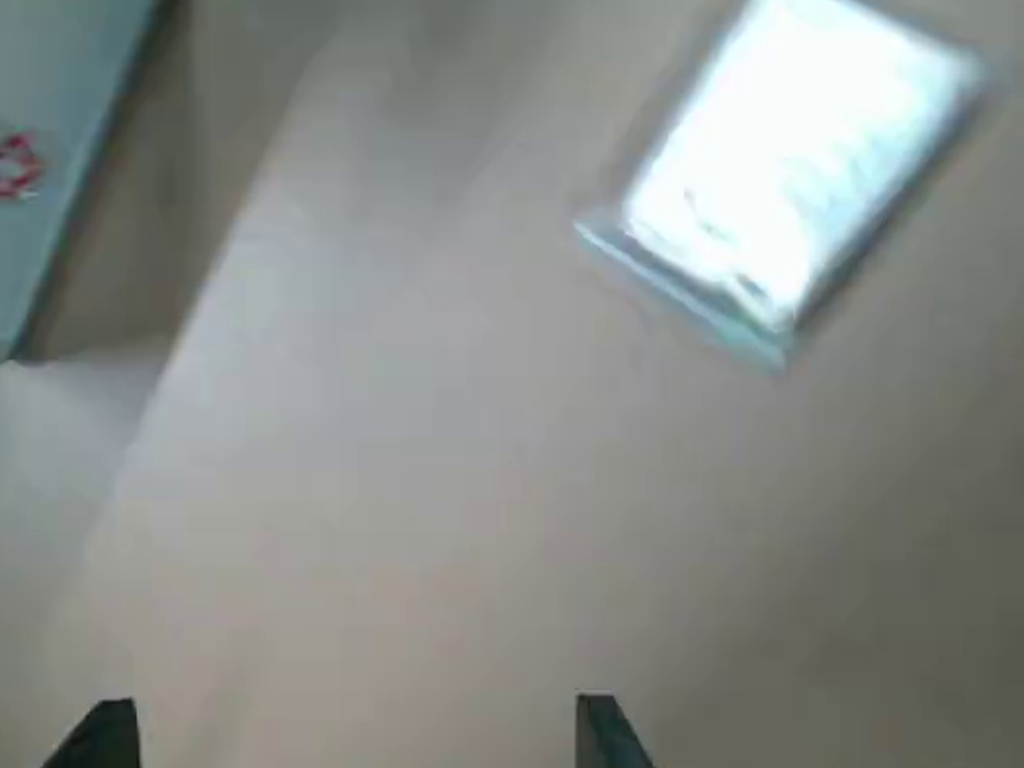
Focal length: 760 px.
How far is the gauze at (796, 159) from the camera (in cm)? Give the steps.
True span ≈ 8.6 cm
Endpoints: (692, 85), (884, 223)
Apparent span = sqrt((884 - 692)^2 + (223 - 85)^2) = 236 px
Depth = focal length * true span / apparent span = 760 * 8.6 / 236 = 27.7 cm
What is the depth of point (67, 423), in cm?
43.5
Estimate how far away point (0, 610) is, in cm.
48.7
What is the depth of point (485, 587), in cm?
35.9
